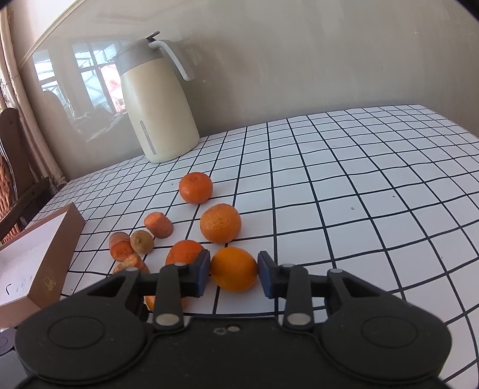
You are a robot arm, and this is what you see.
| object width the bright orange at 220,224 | 3.8 centimeters. |
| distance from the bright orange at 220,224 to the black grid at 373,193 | 16.5 centimeters. |
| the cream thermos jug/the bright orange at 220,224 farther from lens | The cream thermos jug. |
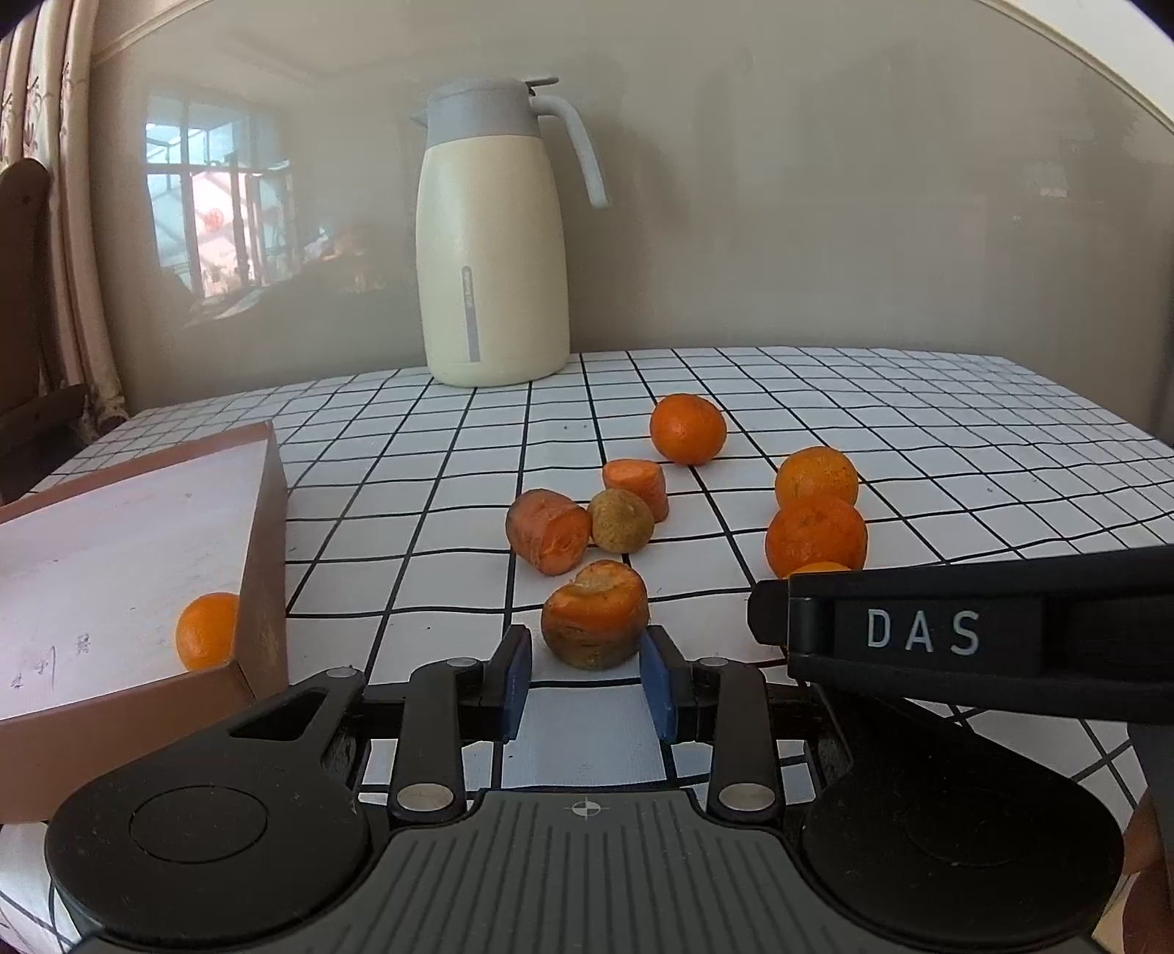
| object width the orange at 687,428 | 4.2 centimeters. |
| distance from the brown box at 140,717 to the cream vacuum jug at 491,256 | 39.8 centimeters. |
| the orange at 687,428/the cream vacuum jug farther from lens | The cream vacuum jug. |
